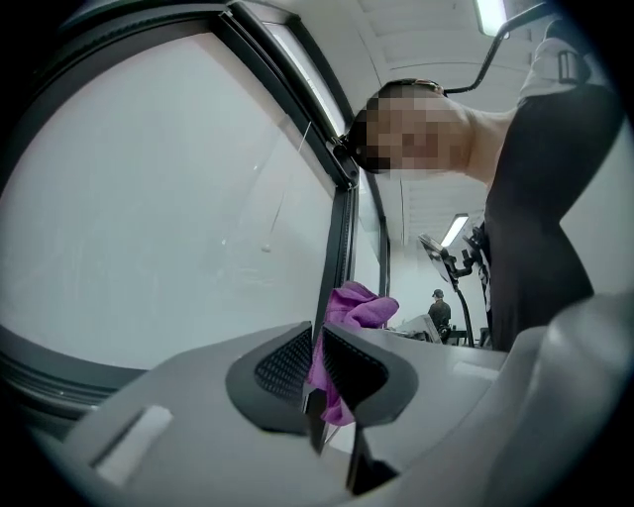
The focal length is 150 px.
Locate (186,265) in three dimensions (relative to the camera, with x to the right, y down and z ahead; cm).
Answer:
(-22.2, 2.2, 20.5)

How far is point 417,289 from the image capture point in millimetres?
2869

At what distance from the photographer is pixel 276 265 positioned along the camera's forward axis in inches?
15.68

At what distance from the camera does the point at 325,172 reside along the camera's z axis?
25.86 inches

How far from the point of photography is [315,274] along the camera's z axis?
1.881ft

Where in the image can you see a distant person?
(437, 309)

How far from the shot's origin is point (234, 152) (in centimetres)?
27.5

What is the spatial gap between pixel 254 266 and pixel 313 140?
52.0 centimetres

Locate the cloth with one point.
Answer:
[363, 305]

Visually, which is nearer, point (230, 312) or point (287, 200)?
point (230, 312)

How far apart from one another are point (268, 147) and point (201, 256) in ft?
1.130

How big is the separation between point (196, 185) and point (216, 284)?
7.48 inches

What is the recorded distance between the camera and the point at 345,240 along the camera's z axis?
65.1 cm

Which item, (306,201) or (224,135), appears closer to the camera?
(224,135)

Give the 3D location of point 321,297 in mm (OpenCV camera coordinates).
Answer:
(13, 182, 595)

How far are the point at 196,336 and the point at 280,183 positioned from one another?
425 mm

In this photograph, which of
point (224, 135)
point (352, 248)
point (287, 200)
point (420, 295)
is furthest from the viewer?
point (420, 295)

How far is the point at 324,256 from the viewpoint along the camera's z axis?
637mm

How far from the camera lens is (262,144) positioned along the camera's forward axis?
34.0cm
